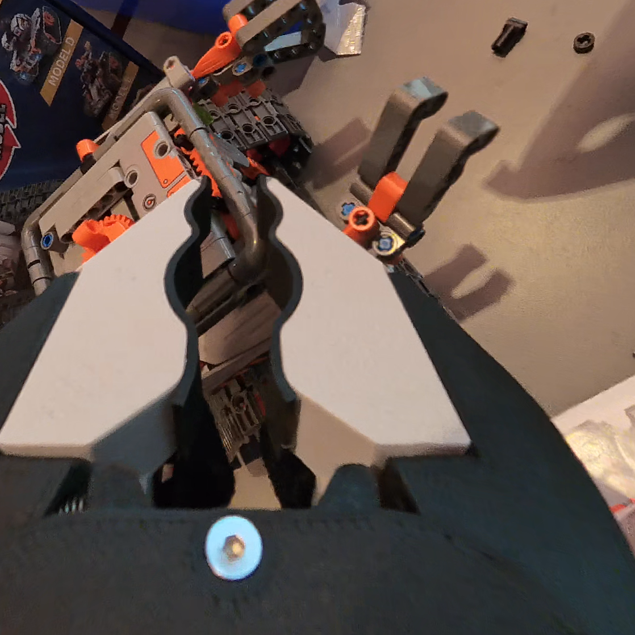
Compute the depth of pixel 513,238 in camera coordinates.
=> 21.8 centimetres.
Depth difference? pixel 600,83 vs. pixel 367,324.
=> 12.0 centimetres.
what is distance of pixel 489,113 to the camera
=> 22.2 centimetres.
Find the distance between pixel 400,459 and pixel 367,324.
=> 2.5 centimetres.
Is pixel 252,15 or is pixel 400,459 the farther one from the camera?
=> Pixel 252,15.
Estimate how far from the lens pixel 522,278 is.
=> 21.7 centimetres.
